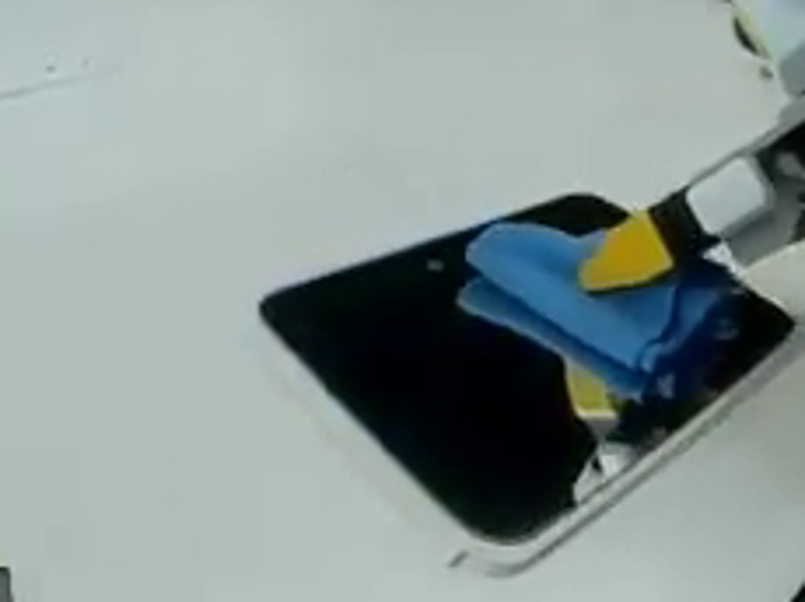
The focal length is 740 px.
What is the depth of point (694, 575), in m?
0.24
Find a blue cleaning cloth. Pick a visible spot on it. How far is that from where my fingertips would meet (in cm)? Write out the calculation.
Where the fingertips would meet: pixel (396, 577), depth ≈ 12.4 cm
Blue cleaning cloth: pixel (649, 337), depth ≈ 30.7 cm
Ahead = object depth − fingertip depth = 30.7 − 12.4 = 18.3 cm
Right of the fingertips ≈ 10.5 cm
Down from the fingertips ≈ -3.0 cm
Straight-line distance = √(ahead² + right² + down²) = √(18.3² + 10.5² + (-3.0)²) = 21.3 cm
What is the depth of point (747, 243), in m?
0.29
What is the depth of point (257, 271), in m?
0.38
